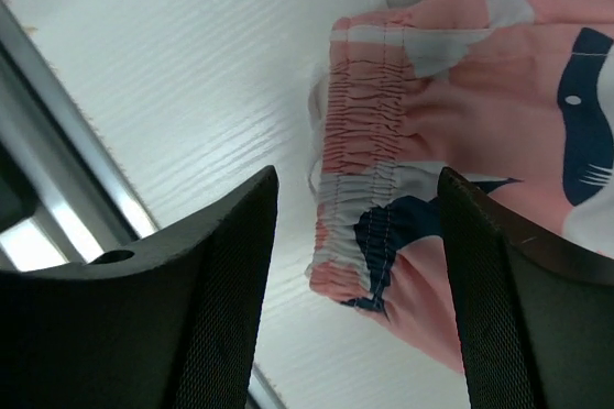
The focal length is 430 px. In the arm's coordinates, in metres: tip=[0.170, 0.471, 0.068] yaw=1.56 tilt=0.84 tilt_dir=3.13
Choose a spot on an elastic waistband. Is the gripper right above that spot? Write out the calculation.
Elastic waistband: at (374, 167)
Where the gripper would land: (345, 190)
Gap right in the picture ≈ 0.012 m
Gap up in the picture ≈ 0.010 m
Picture right, in the arm's axes = (cos(yaw), sin(yaw)) = (cos(1.56), sin(1.56)) = (0.011, 1.000)
Picture up, in the arm's axes = (-sin(yaw), cos(yaw)) = (-1.000, 0.011)
Move = gap right × picture right + gap up × picture up = 0.012 × (0.011, 1.000) + 0.010 × (-1.000, 0.011) = (-0.010, 0.012) m
Goal = tip + move = (0.170, 0.471) + (-0.010, 0.012) = (0.160, 0.483) m
Distance to move = √((-0.010)² + 0.012²) = 0.016 m
Lined up (within 0.02 m)? 0.016 < 0.02, so yes
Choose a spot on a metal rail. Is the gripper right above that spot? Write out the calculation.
Metal rail: at (45, 167)
Where the gripper would land: (345, 190)
Gap right in the picture ≈ -0.148 m
Gap up in the picture ≈ 0.007 m
Picture right, in the arm's axes = (cos(yaw), sin(yaw)) = (cos(1.56), sin(1.56)) = (0.011, 1.000)
Picture up, in the arm's axes = (-sin(yaw), cos(yaw)) = (-1.000, 0.011)
Move = gap right × picture right + gap up × picture up = -0.148 × (0.011, 1.000) + 0.007 × (-1.000, 0.011) = (-0.009, -0.148) m
Goal = tip + move = (0.170, 0.471) + (-0.009, -0.148) = (0.161, 0.323) m
Distance to move = √((-0.009)² + (-0.148)²) = 0.148 m
Lined up (within 0.02 m)? 0.148 ≥ 0.02, so no
